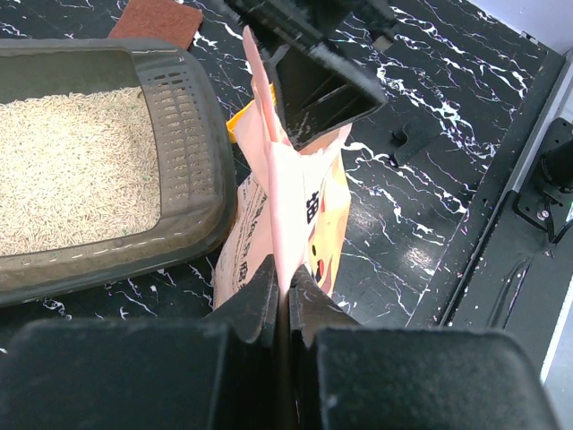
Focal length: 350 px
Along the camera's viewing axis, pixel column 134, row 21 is 48.0 centimetres out.
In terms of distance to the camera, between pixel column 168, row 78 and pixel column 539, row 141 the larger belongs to pixel column 539, row 141.
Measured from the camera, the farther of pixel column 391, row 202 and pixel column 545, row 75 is pixel column 545, row 75.
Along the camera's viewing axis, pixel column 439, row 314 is 42.8 centimetres out.
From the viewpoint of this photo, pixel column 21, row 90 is 39.6 centimetres away.
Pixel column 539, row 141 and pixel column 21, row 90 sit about 70.6 centimetres from each other.
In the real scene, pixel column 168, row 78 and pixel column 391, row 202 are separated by 30.7 centimetres, point to point.
